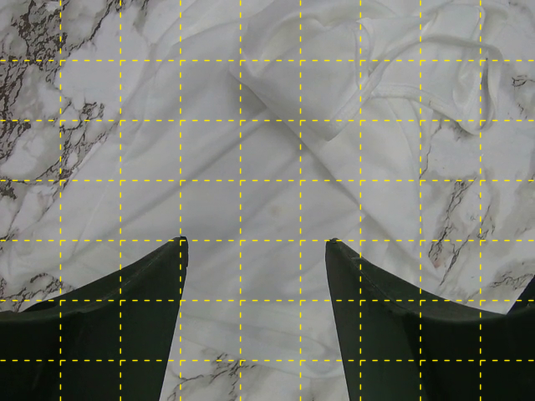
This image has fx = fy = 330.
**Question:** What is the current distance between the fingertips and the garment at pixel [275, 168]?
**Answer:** Distance from the claw tips to the garment at pixel [275, 168] is estimated at 0.08 meters.

